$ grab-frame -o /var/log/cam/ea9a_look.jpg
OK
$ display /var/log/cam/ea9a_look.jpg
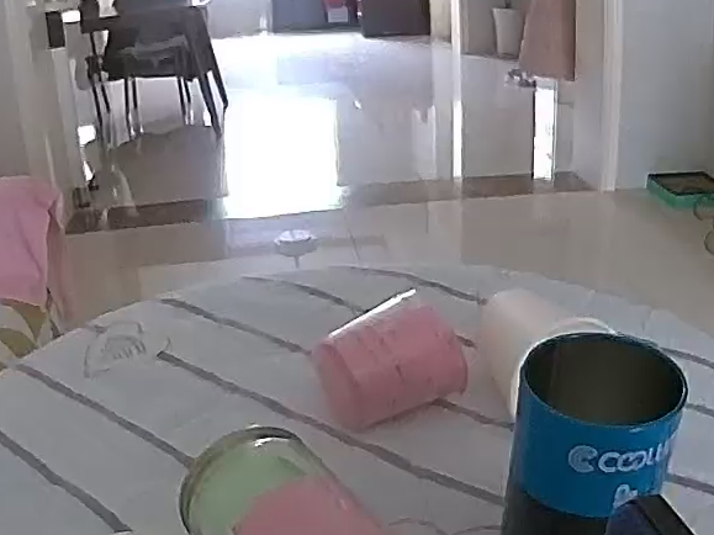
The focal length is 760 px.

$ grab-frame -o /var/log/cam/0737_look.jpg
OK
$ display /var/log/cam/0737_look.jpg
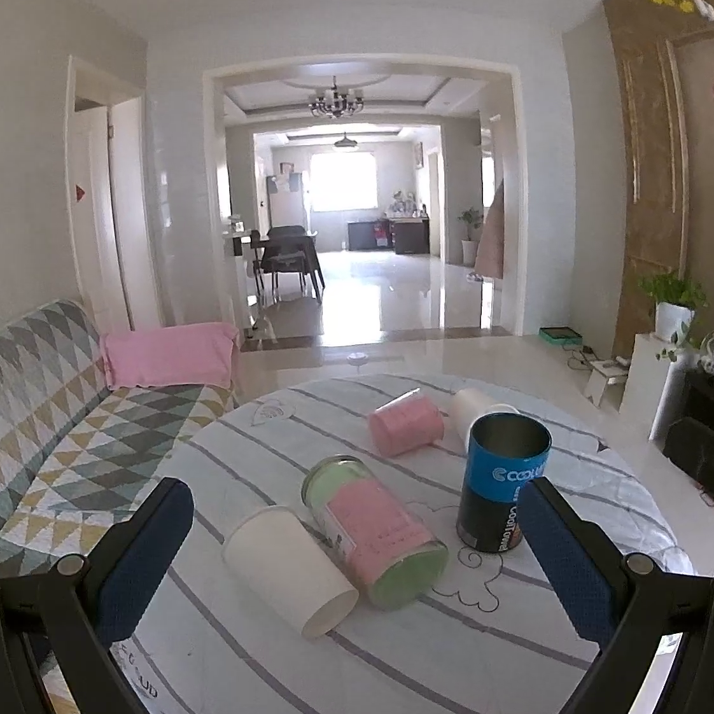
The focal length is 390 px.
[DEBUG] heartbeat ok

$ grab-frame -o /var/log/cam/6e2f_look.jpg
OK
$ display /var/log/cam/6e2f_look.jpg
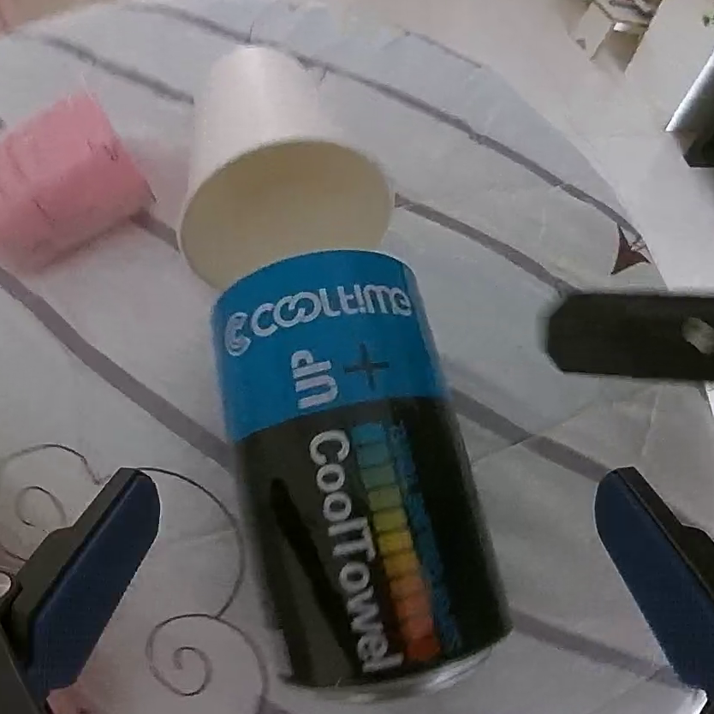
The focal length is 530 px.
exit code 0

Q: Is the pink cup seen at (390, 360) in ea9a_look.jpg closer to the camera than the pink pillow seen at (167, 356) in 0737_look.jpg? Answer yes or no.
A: yes
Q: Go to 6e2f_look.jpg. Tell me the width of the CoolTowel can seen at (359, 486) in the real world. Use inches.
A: 2.2in
